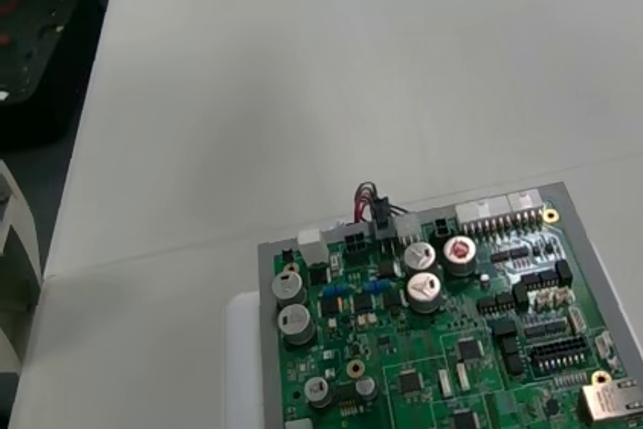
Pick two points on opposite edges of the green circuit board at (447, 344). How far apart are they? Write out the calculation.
Real size ≈ 17.1 cm
Edge pixels: (279, 374), (601, 317)
Size in pixels = √((601 − 279)² + (374 − 317)²) = 327 px
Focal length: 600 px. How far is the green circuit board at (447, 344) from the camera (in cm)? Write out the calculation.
Distance = focal length × real size / size in pixels = 600 × 17.1 / 327 = 31.4 cm
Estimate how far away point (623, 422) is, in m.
0.278
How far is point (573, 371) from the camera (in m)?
0.296
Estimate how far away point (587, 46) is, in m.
0.653
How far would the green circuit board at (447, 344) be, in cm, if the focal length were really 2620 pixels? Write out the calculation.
Distance = focal length × real size / size in pixels = 2620 × 17.1 / 327 = 137.0 cm
